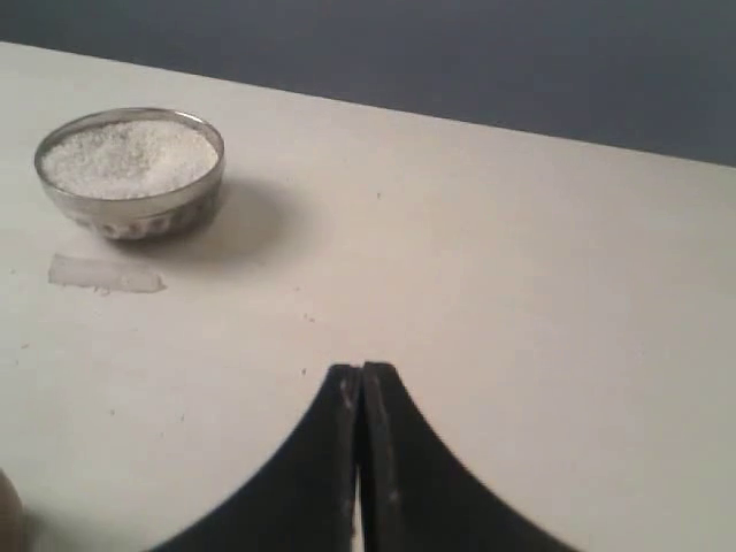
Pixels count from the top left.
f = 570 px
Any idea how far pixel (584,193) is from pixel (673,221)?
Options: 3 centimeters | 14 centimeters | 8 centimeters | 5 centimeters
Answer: 8 centimeters
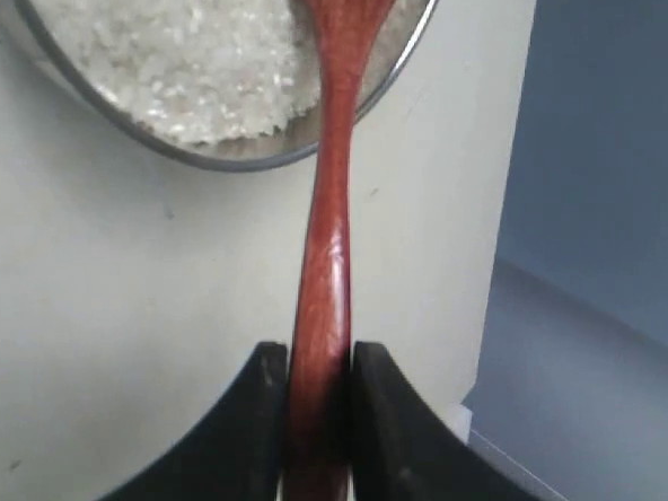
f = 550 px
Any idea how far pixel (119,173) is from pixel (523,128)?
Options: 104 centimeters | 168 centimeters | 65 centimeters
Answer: 65 centimeters
